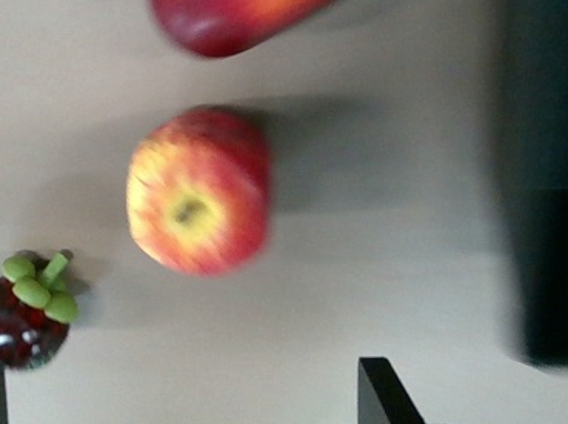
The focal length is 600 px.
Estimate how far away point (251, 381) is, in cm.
39.5
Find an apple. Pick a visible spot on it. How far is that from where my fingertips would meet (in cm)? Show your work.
Where the fingertips would meet: at (185, 373), depth ≈ 16.4 cm
Apple: at (199, 192), depth ≈ 25.3 cm
Ahead = object depth - fingertip depth = 25.3 - 16.4 = 8.9 cm
Right of the fingertips ≈ 0.0 cm
Down from the fingertips ≈ -4.3 cm
Straight-line distance = sqrt(ahead^2 + right^2 + down^2) = sqrt(8.9^2 + 0.0^2 + (-4.3)^2) = 9.9 cm
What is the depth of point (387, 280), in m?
0.333
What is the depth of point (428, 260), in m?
0.321
